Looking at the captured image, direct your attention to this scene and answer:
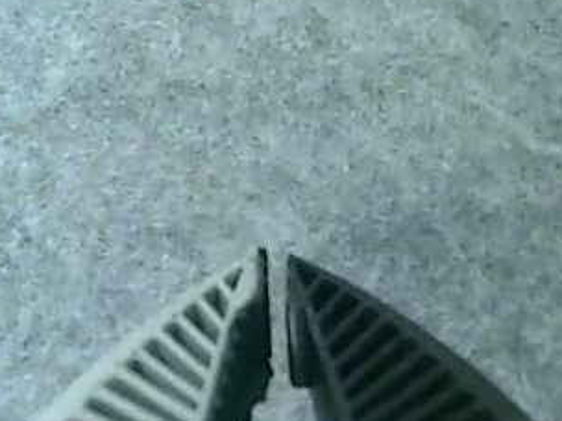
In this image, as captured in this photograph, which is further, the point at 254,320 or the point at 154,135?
the point at 154,135

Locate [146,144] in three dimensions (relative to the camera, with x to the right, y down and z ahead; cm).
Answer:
(-2.8, -1.4, 17.6)

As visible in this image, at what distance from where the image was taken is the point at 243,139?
0.175 meters

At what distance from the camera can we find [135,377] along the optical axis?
107mm

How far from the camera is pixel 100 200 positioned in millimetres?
175

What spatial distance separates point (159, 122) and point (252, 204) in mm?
26

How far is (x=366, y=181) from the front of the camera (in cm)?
17.4

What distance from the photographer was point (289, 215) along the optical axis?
174 millimetres

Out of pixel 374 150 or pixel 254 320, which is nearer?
pixel 254 320

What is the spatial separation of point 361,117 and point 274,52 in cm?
2.3

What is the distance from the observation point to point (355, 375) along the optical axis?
0.350ft

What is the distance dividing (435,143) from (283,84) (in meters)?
0.035

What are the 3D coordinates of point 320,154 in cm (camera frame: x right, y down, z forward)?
(0.8, -1.2, 17.5)

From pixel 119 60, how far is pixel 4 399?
0.072 m

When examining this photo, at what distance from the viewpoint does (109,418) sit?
9.9 centimetres

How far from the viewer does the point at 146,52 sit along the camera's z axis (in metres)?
0.177

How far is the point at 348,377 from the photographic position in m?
0.106

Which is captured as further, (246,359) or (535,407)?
(535,407)

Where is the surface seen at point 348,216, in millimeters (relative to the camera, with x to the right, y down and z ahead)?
(14, 1, 174)

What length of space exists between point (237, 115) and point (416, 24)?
4.3cm

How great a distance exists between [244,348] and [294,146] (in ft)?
0.216
